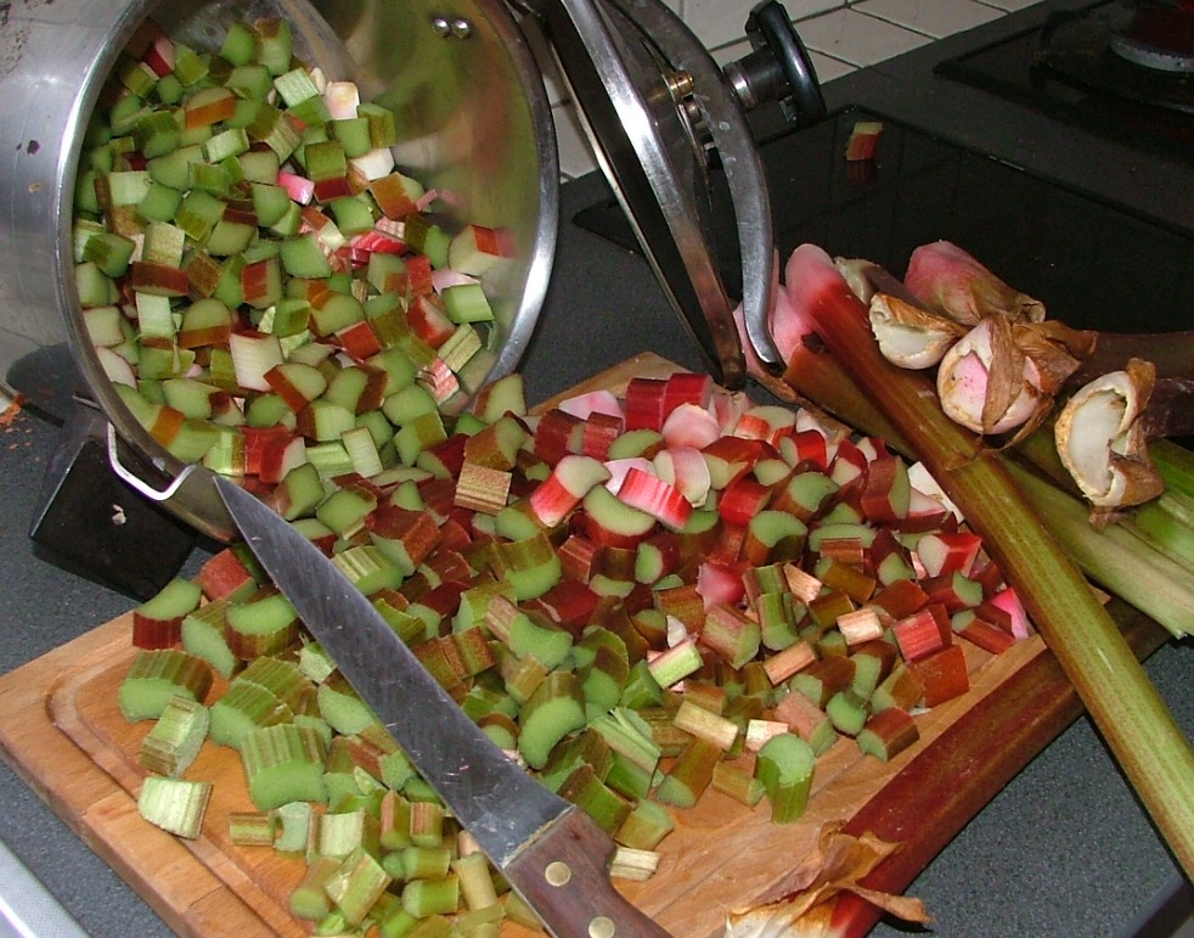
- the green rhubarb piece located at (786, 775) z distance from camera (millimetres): 630
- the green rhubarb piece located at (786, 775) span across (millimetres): 18
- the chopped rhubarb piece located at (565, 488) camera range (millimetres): 714
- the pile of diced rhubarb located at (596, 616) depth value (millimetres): 682
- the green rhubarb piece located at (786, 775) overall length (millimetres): 28
